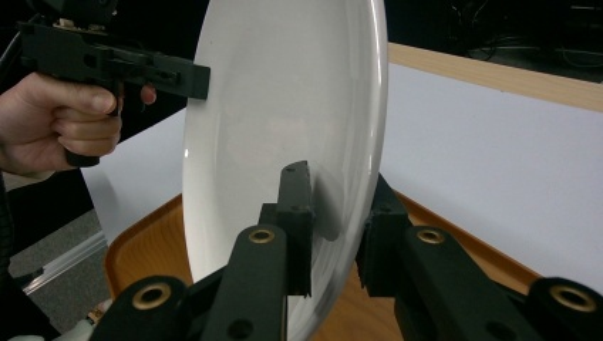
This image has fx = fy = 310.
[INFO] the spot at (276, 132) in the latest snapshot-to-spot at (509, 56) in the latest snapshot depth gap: 151.2 centimetres
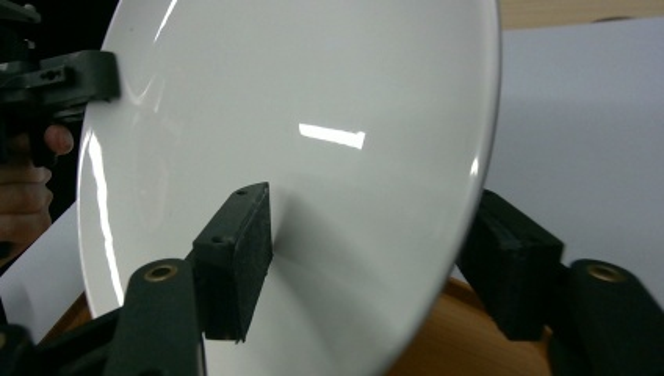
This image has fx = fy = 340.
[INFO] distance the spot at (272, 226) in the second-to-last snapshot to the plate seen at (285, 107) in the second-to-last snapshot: 8.5 centimetres
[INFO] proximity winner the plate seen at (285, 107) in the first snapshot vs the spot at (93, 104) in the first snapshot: the plate seen at (285, 107) in the first snapshot
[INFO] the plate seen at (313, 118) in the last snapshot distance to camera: 11.3 centimetres
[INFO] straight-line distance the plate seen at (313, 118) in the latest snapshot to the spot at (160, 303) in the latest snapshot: 7.4 centimetres
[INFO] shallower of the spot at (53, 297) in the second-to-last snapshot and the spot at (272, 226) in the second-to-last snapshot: the spot at (272, 226) in the second-to-last snapshot
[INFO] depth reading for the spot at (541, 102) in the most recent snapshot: 24.3 centimetres
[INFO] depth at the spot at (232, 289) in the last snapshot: 6.8 centimetres
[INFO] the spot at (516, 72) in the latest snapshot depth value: 27.0 centimetres
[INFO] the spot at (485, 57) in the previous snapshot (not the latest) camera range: 169.1 centimetres
